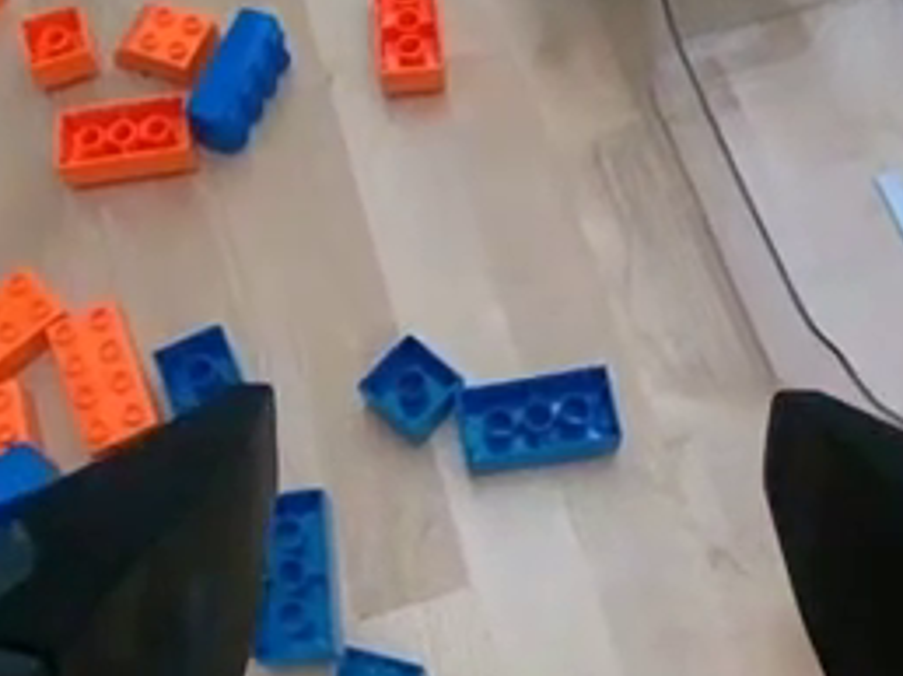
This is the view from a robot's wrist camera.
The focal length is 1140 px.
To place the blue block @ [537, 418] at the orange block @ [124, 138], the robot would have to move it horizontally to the left in the image.
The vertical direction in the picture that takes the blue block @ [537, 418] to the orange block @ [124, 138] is up.
